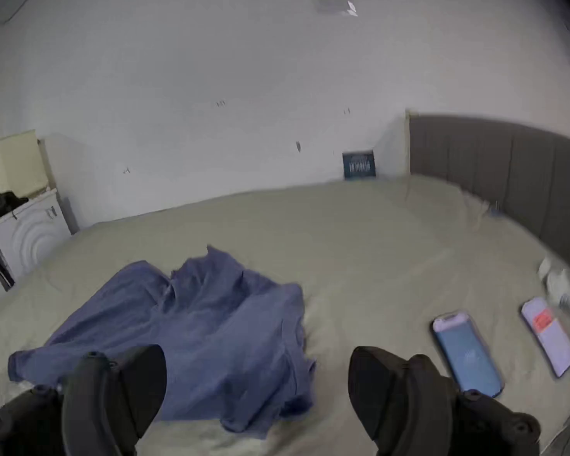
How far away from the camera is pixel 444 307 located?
28.1 centimetres

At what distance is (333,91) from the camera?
96.3 cm

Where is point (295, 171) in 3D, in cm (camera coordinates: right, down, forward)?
(5.7, -29.1, 111.7)

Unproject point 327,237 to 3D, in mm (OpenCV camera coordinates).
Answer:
(105, 22, 535)

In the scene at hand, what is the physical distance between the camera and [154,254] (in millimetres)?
559

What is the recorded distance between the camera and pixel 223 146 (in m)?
1.04

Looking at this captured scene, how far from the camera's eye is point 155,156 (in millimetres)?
1021

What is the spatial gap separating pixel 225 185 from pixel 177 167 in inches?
11.31

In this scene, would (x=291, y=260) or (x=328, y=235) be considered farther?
(x=328, y=235)

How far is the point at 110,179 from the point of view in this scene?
1.04 meters

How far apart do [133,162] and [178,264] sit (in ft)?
3.04

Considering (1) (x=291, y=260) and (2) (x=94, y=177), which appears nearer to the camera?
(1) (x=291, y=260)

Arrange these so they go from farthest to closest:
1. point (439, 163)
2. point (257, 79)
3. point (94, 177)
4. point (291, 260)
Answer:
point (94, 177)
point (257, 79)
point (439, 163)
point (291, 260)

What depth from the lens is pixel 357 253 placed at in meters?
0.45

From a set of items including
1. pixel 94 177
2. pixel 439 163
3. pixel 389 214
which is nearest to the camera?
pixel 389 214

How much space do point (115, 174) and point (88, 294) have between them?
956 mm

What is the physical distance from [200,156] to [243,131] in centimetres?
25.9

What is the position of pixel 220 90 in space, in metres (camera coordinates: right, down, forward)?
(-0.296, -0.684, 0.923)

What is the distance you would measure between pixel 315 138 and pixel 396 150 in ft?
1.52

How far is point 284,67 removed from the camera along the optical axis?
90.1 centimetres

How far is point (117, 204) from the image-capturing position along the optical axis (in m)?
1.10

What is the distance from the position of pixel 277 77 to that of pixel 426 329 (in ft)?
3.68
